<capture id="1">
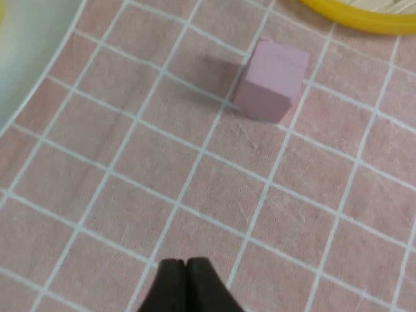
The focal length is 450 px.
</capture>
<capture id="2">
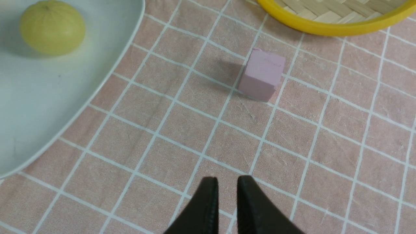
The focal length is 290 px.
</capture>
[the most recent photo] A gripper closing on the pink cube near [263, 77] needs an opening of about 0.036 metres.
